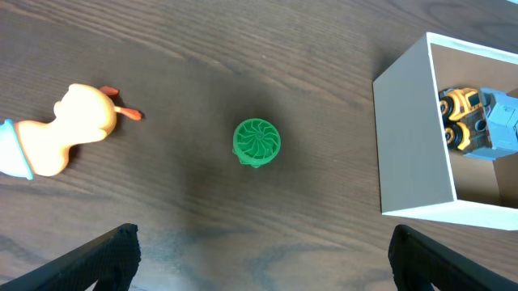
sideways alignment to the box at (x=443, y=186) - right 16cm
L/R of the yellow duck toy at (x=36, y=142) w.r.t. gripper - left
the green round toy at (x=256, y=134) forward separation from the jaw tips along the approach axis - 19cm
